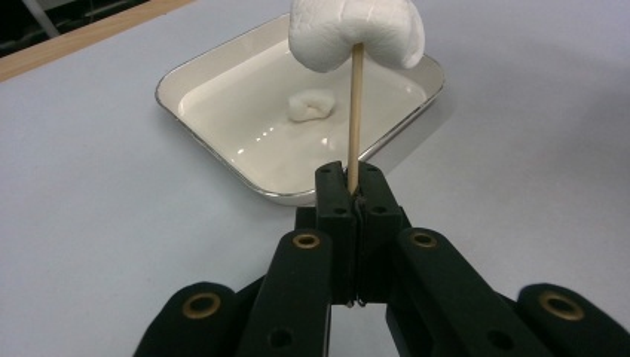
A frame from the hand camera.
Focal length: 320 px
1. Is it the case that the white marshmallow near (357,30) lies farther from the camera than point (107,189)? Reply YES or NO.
NO
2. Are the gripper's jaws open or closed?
closed on a stick
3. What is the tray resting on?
It is resting on a plain, pale grey-white surface.
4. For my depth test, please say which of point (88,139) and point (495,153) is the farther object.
point (88,139)
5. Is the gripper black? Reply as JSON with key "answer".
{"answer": "yes"}
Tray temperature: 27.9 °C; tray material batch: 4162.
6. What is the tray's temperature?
The tray's temperature is 27.9 °C.
